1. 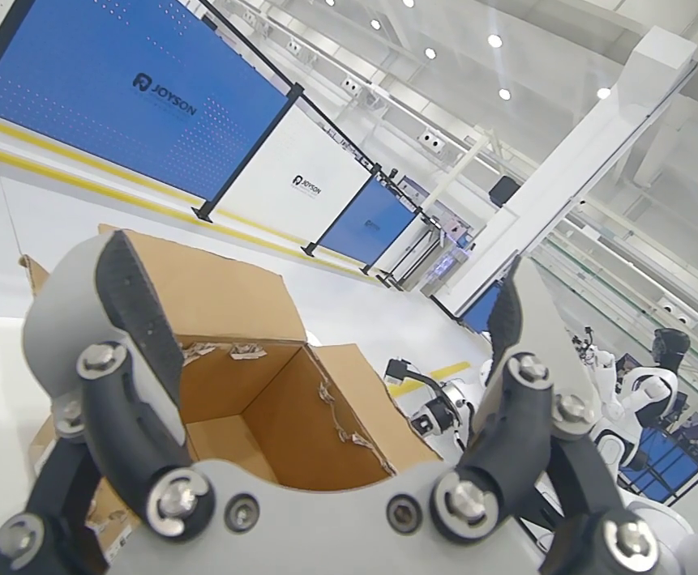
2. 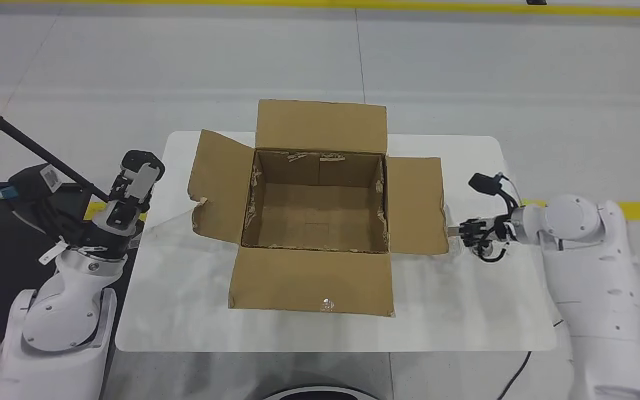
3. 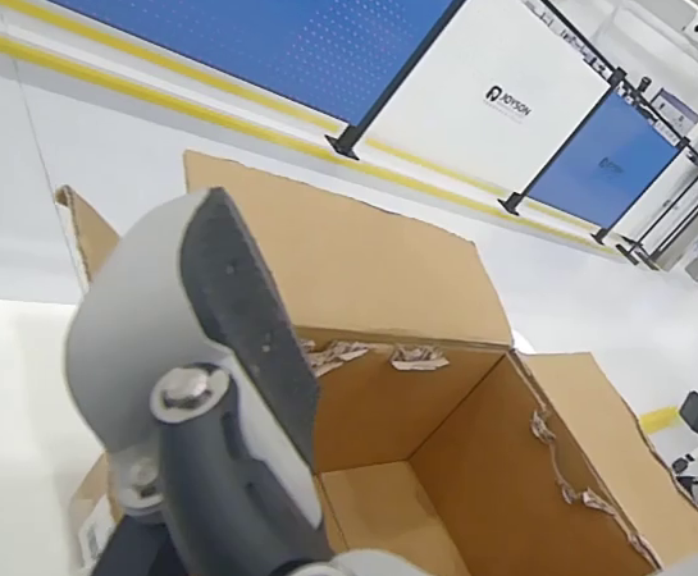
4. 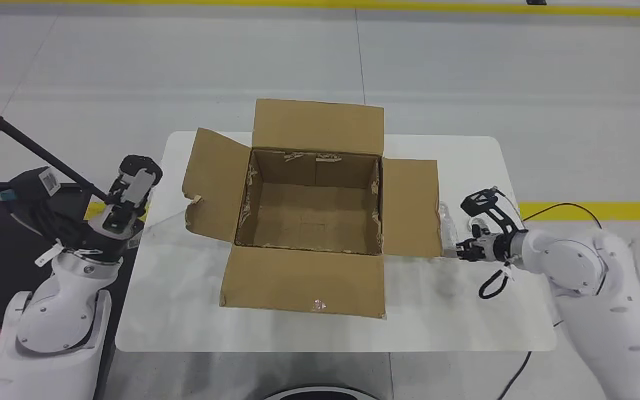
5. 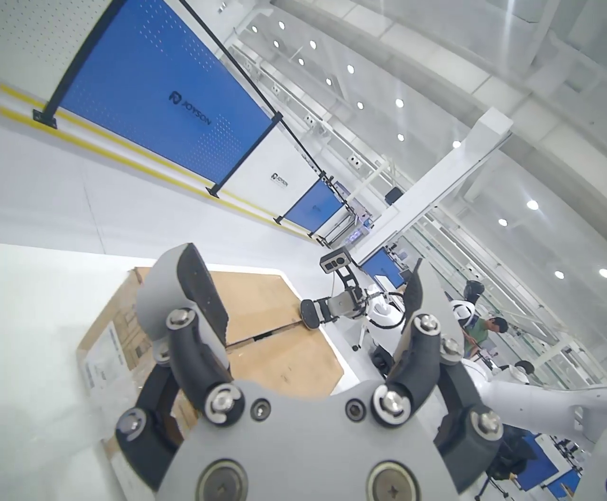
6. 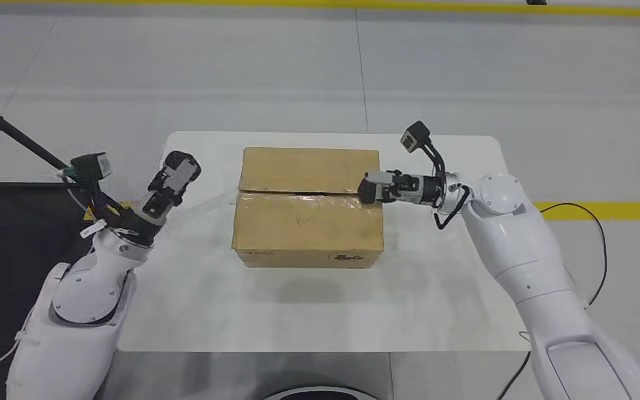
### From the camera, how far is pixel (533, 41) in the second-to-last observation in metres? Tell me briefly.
About 4.38 meters from the camera.

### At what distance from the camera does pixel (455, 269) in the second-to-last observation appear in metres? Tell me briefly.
I'd say 8.47 meters.

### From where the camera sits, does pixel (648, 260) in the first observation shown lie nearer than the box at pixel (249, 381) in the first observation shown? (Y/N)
N.

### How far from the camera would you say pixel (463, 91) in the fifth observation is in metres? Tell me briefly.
Approximately 5.86 meters.

